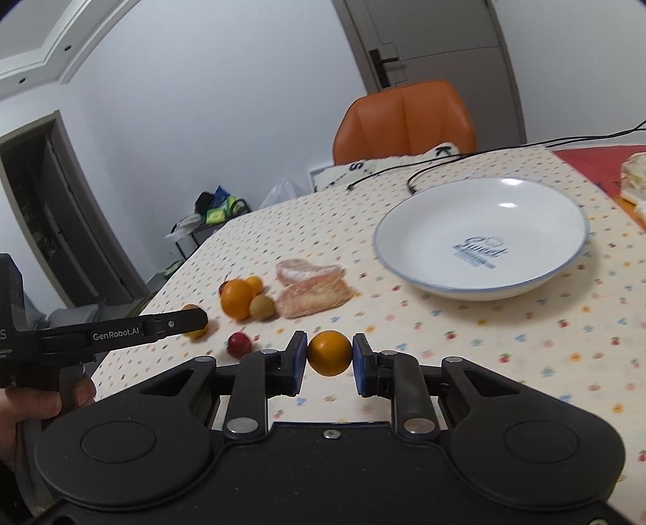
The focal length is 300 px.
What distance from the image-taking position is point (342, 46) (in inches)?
53.26

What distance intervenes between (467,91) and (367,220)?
4.883 ft

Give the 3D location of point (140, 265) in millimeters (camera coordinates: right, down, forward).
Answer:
(-1817, -7, 2452)

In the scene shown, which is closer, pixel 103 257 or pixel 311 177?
pixel 311 177

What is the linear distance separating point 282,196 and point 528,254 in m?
1.580

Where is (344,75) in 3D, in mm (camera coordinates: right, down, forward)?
(66, -1073, 1455)

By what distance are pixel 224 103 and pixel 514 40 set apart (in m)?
1.750

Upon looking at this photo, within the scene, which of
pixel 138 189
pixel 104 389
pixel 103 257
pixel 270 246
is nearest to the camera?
pixel 104 389

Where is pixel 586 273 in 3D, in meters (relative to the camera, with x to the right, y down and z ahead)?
(0.217, 0.006, 0.190)

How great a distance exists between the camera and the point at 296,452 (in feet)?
0.164

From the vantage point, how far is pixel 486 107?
1383 millimetres

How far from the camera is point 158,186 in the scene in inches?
81.25

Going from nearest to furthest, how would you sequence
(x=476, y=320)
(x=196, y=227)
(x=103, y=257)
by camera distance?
(x=476, y=320) → (x=196, y=227) → (x=103, y=257)

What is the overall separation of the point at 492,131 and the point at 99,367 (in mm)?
1940

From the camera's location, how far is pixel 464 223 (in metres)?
0.306

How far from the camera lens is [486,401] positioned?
0.061 m

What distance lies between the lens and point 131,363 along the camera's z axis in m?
0.311

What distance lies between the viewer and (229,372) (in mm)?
89

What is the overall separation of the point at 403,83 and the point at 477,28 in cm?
58.2

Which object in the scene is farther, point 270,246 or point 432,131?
point 432,131

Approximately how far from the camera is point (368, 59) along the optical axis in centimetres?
136.7

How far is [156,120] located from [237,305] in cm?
218.2
